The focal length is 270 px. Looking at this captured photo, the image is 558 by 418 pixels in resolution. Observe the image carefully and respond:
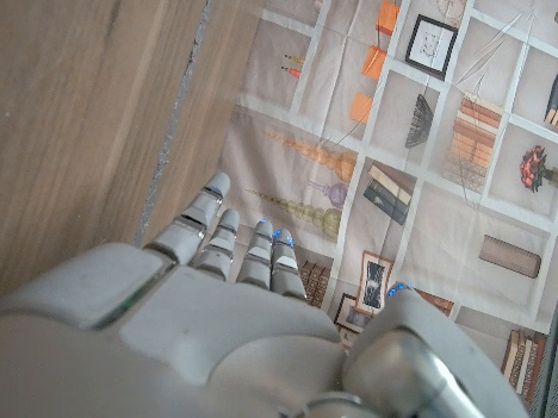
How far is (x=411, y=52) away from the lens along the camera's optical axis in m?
0.560

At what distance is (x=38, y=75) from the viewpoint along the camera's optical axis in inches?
4.82

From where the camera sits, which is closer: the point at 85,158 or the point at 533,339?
the point at 85,158

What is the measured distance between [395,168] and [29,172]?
0.553 m

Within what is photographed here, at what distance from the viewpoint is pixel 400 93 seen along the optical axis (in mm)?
554

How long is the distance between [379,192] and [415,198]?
0.260 ft

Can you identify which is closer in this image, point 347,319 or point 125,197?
point 125,197

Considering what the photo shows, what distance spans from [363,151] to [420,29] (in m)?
0.275

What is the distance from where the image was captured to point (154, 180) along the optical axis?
264 millimetres

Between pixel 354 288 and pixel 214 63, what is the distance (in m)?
0.435

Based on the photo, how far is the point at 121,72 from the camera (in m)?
0.175

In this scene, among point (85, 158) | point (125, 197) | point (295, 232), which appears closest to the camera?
point (85, 158)

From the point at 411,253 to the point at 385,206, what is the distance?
0.107 meters

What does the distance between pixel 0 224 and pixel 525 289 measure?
0.822 meters

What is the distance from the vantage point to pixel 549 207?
0.574m

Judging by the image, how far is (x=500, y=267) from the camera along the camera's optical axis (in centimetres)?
56.1

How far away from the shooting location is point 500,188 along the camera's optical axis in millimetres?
565

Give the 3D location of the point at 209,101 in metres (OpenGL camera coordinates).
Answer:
(-0.093, 0.133, -0.370)

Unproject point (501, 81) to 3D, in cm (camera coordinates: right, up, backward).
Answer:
(48.8, 25.7, -57.1)

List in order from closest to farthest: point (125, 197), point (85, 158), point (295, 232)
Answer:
point (85, 158)
point (125, 197)
point (295, 232)

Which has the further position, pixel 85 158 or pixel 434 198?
pixel 434 198

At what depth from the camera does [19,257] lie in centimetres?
13.7

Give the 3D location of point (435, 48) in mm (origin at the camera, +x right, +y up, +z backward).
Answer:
(335, 315, -564)
